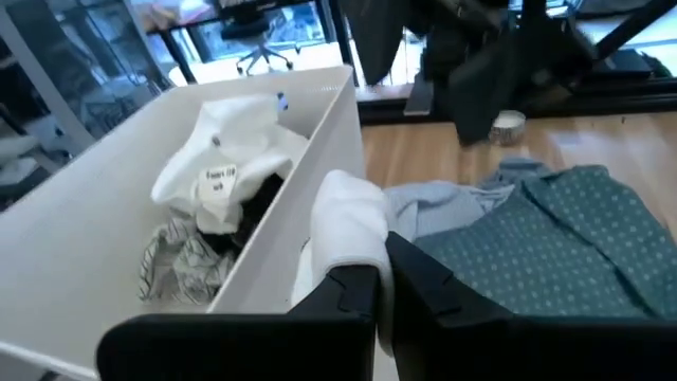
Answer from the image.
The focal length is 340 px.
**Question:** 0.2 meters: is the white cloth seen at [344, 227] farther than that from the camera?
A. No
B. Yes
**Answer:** A

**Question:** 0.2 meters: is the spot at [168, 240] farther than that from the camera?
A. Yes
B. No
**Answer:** A

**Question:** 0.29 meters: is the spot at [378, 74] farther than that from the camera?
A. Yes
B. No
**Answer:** B

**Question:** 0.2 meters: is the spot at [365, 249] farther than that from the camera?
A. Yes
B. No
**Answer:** B

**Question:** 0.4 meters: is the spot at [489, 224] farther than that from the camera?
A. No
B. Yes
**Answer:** A

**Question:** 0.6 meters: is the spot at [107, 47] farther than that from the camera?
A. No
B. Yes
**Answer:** B

